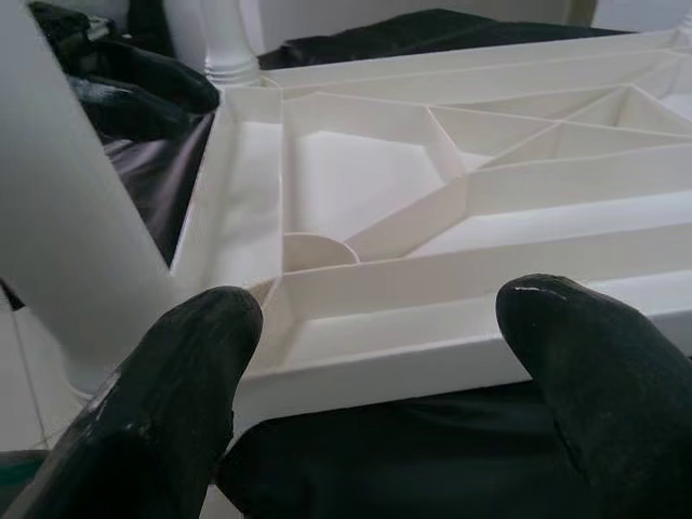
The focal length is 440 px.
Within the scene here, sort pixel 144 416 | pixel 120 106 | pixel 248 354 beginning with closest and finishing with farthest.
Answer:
pixel 144 416 < pixel 248 354 < pixel 120 106

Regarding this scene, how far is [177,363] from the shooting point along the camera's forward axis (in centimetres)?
6.6

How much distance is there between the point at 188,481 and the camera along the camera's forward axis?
66 mm

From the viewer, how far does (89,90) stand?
0.21 meters

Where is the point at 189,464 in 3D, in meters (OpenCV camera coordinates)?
(-0.024, 0.032, 0.067)

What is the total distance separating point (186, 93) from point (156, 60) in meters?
0.03

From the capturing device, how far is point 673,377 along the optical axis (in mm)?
61

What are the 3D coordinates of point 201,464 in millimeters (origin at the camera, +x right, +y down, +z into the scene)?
(-23, 34, 71)

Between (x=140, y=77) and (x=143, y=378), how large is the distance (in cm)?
24.0

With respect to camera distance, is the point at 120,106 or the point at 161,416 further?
the point at 120,106

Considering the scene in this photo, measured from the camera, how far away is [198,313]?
0.08m

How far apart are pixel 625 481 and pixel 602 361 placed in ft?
0.06

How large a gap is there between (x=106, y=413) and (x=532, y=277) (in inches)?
3.29

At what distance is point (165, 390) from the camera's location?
61mm

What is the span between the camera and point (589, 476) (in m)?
0.07

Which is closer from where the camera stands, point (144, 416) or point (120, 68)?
point (144, 416)

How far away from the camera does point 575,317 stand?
0.254 feet

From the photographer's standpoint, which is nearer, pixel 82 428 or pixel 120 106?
pixel 82 428

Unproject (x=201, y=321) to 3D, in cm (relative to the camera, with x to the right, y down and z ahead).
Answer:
(-2.5, 1.2, 7.7)

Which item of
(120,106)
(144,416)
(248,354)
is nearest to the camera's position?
(144,416)

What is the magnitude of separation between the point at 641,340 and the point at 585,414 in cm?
1.5

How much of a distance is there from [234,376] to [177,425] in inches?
0.91

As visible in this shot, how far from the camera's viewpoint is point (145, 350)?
0.07 metres
